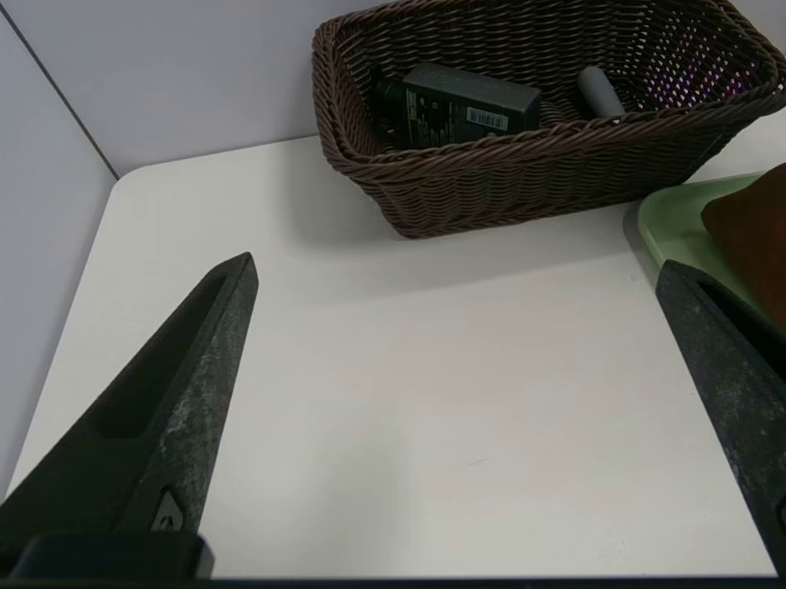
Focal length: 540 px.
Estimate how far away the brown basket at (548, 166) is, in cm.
33.9
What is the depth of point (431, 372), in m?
0.336
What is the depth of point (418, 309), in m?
0.369
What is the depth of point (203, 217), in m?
0.457
